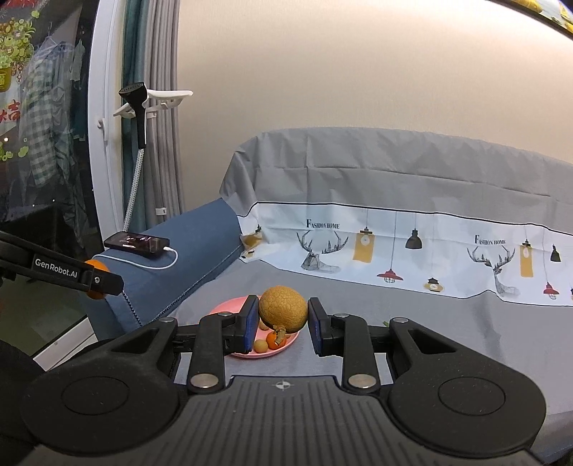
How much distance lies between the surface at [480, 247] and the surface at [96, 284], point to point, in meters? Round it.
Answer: roughly 0.98 m
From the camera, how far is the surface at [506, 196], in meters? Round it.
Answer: roughly 0.70 m
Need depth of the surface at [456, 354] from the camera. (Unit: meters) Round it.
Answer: roughly 0.06 m
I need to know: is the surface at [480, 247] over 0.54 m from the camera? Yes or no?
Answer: yes
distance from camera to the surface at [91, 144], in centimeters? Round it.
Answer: roughly 98 cm
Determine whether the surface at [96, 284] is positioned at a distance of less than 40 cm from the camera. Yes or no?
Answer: yes
